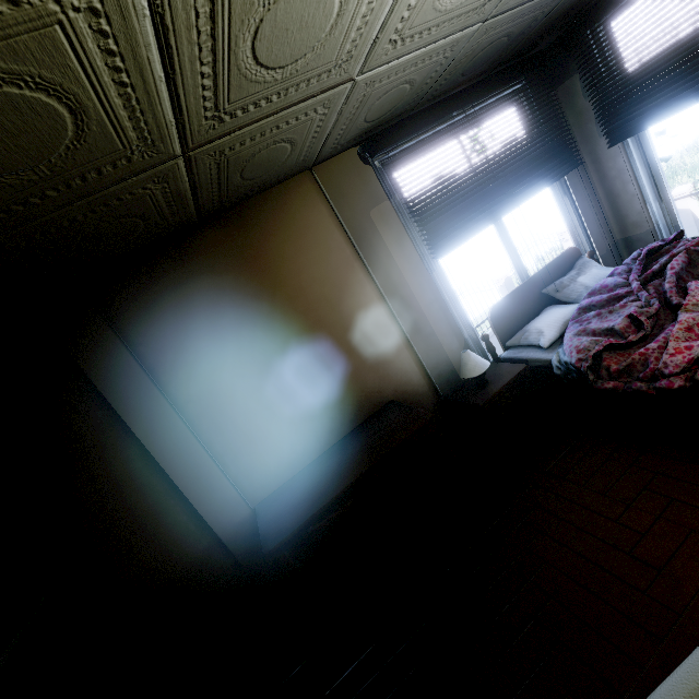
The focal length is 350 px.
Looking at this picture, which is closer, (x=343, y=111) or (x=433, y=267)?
(x=343, y=111)

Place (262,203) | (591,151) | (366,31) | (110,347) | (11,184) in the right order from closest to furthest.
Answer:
(11,184)
(366,31)
(110,347)
(262,203)
(591,151)

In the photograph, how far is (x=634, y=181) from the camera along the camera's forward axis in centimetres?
361

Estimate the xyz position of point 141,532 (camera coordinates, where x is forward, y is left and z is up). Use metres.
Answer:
(2.48, 1.48, -1.30)

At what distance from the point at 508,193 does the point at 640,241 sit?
1.89 meters

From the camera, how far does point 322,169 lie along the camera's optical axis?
9.41 ft

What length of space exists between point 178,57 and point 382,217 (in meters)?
2.15

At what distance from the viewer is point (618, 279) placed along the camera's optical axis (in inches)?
115

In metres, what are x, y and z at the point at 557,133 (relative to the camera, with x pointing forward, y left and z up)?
(3.46, -2.06, 2.14)

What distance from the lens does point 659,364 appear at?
2.01 meters

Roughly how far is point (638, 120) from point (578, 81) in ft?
2.63

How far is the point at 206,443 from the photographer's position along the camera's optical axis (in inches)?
103

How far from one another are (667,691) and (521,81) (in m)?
4.13

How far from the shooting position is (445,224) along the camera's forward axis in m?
2.98

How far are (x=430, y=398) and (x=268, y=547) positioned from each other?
1.84 metres

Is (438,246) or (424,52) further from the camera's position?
(438,246)

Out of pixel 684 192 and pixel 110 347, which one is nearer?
pixel 110 347

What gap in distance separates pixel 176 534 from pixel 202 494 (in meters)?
0.34

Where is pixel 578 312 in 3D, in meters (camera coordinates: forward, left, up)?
(3.00, -1.96, 0.31)

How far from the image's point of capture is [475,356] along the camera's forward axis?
2.93 metres

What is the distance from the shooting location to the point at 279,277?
2.77 m

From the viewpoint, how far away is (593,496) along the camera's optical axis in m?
2.18

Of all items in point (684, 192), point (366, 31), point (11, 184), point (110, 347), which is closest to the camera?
point (11, 184)
